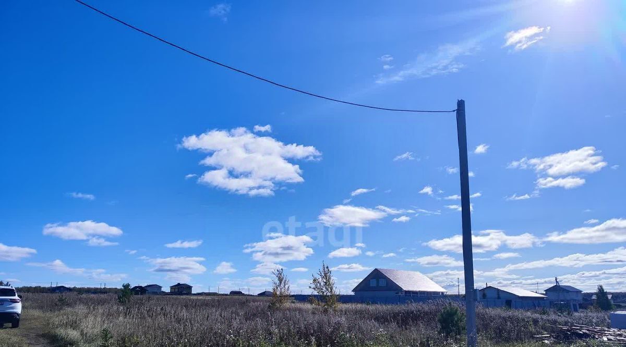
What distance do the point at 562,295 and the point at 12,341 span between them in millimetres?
67390

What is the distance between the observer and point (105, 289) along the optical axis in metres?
77.2

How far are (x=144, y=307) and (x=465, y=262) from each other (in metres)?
16.9

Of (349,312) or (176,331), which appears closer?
(176,331)

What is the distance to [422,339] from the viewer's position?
1241cm

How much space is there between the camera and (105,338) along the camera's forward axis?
432 inches

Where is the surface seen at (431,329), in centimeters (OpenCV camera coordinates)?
(405, 531, 1558)

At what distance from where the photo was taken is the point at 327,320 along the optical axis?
13.6 m

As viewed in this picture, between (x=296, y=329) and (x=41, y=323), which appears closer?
(x=296, y=329)

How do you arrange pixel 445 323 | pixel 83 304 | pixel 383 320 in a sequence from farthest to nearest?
1. pixel 83 304
2. pixel 383 320
3. pixel 445 323

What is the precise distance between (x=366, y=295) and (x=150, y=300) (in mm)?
33203

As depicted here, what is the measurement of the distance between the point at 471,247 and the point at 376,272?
156 ft

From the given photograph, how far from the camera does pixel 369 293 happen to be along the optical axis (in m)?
56.4

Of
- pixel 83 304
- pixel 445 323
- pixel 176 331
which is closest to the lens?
pixel 176 331

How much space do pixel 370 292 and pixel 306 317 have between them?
4338 centimetres

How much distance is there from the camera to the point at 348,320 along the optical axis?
1495cm

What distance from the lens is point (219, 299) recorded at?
3659 centimetres

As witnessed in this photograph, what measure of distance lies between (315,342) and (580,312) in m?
30.9

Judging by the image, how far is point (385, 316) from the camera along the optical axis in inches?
789

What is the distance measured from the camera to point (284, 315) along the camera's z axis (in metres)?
16.3

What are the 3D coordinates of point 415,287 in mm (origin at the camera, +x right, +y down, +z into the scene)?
(12471, 13867, 55594)

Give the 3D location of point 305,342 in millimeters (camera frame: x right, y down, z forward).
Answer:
(-171, 4088, 11070)

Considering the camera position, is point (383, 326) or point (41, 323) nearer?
point (383, 326)
